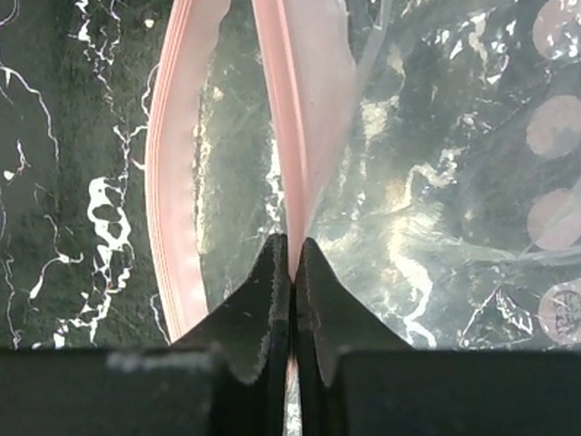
Could you work out the distance between the surface at (352, 312) and the surface at (447, 175) in meters? Round it. About 0.21 m apart.
Which is farther from the spot the photo was taken from, the surface at (447, 175) or the surface at (352, 312)? The surface at (447, 175).
Please tell me the depth of the surface at (29, 133) as seen from the camera. (Unit: meters) Round it. I'd say 0.32 m.
